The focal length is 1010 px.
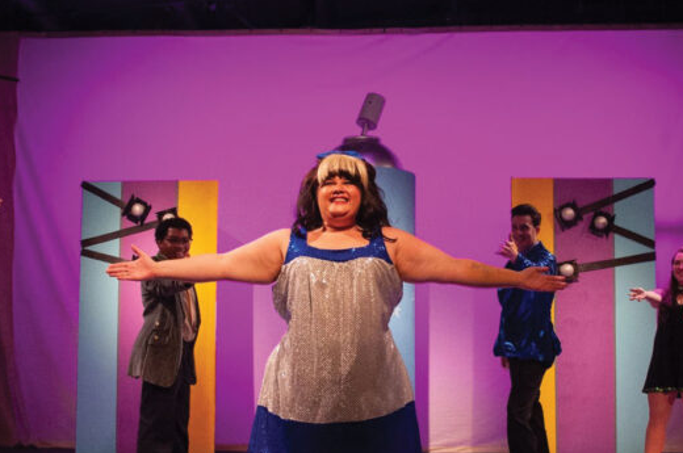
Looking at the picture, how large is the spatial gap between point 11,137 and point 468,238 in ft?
13.4

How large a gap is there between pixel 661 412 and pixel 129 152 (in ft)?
16.2

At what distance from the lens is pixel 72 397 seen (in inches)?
340

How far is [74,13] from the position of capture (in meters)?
10.3

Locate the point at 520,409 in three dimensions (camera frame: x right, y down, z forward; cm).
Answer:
(104, 105, 581)

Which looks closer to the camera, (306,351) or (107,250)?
(306,351)

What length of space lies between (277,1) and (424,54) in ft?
7.04

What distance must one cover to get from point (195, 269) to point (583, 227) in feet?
16.8

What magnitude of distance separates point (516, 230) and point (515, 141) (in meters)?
2.83

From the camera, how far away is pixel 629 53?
342 inches

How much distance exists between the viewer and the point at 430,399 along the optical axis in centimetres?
840

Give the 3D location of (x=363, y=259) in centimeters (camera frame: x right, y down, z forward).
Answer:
(7, 11, 344)

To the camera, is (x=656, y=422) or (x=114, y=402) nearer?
(x=656, y=422)

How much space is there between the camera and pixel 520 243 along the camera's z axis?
6.00 m

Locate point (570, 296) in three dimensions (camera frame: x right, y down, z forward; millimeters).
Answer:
(1832, 557, 8055)

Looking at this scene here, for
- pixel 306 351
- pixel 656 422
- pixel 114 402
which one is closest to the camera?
pixel 306 351

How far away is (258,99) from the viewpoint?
8777 millimetres

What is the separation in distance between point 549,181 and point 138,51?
3714mm

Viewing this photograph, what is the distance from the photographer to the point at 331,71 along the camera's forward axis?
8.75 meters

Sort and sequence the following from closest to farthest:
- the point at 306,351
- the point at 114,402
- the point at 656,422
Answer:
1. the point at 306,351
2. the point at 656,422
3. the point at 114,402

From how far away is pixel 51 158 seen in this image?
8.88 meters

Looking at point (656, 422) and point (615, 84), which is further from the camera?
point (615, 84)

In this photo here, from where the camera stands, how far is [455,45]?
8741 mm
